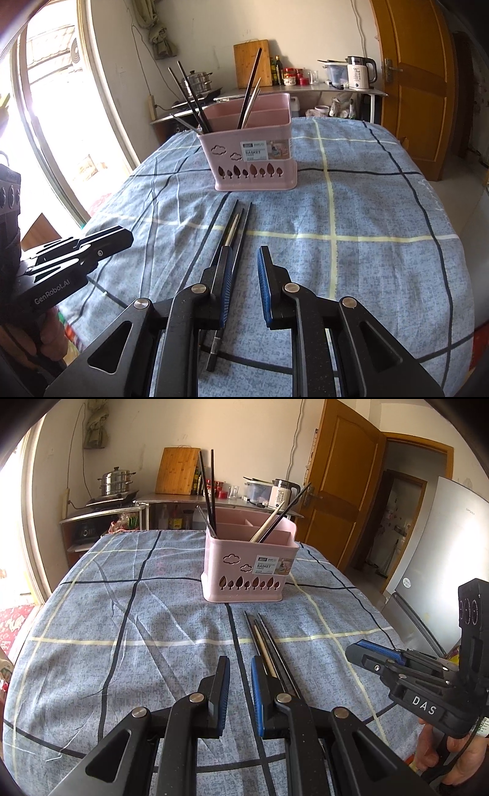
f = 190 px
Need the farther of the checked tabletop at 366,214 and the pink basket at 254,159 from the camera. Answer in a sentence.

The pink basket is deeper.

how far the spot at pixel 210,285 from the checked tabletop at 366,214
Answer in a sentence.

It comes to 234 mm.

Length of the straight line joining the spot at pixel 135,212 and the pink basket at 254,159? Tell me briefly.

263 mm

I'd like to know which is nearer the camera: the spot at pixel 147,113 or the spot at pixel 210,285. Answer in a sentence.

The spot at pixel 210,285 is closer.

